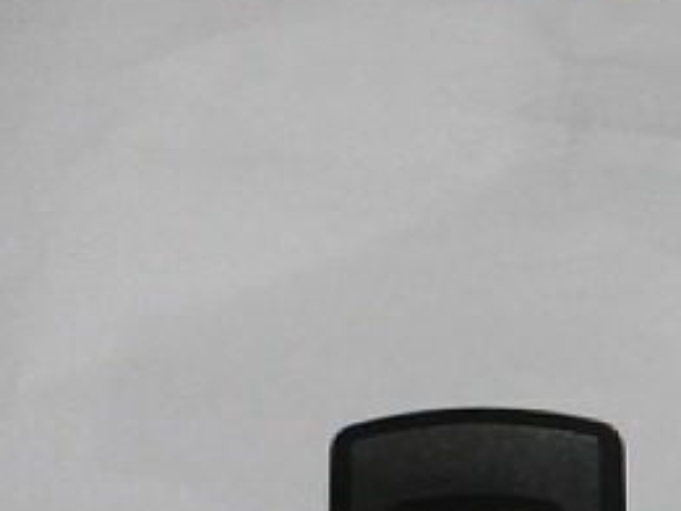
Between the surface at (118, 76) and the surface at (577, 280), which is at greater depth? -> the surface at (118, 76)
Estimate how far from the lens the surface at (69, 350) is. Measure in cm. -> 28.5 centimetres
Check whether the distance from the camera to the surface at (123, 486) is below 50 centimetres. -> yep
distance from camera to the surface at (217, 56), in cm? -> 32.6 centimetres
How far is the surface at (173, 61) from where the picture was taken, in cm? -> 32.8 centimetres
Could you estimate how far the surface at (637, 285) is from the camera, in cm? -> 26.0 centimetres
Measure the straight-line distance from the surface at (69, 350) to the surface at (217, 56). Measure in cm. -> 8.6 centimetres
